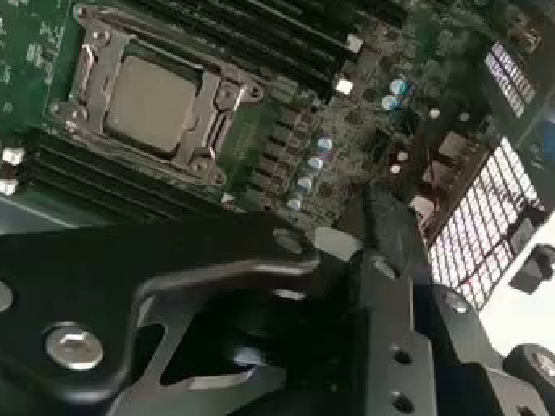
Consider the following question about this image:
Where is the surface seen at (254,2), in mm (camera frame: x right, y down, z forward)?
(-11, -101, 325)

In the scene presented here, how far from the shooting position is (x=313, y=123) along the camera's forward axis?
35.2 cm

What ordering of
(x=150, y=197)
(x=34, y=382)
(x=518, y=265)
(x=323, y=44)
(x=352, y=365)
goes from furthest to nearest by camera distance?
(x=150, y=197), (x=323, y=44), (x=518, y=265), (x=352, y=365), (x=34, y=382)

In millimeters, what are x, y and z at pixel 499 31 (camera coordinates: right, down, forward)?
(104, -83, 299)

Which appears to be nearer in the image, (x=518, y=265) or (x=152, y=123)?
(x=518, y=265)

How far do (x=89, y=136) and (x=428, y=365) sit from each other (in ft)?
1.001

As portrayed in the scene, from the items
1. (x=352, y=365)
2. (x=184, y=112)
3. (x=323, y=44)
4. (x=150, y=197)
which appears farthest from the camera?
(x=150, y=197)

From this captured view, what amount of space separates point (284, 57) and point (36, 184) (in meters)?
0.165

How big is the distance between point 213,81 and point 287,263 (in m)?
0.245

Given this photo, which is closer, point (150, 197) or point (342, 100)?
point (342, 100)

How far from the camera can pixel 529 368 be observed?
113mm

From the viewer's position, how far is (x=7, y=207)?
0.385 meters

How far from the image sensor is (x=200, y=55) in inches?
13.41

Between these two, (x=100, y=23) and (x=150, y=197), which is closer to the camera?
(x=100, y=23)

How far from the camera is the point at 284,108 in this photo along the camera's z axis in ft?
1.136

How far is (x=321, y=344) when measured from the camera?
0.372 feet

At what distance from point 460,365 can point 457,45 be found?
252 millimetres

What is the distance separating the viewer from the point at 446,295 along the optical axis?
0.130 metres

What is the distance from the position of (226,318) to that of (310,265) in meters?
0.018

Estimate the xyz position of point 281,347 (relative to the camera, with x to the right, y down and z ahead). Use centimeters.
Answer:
(0.1, 2.5, 11.3)

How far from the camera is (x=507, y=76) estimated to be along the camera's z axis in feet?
0.892

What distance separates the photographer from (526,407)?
0.093 m
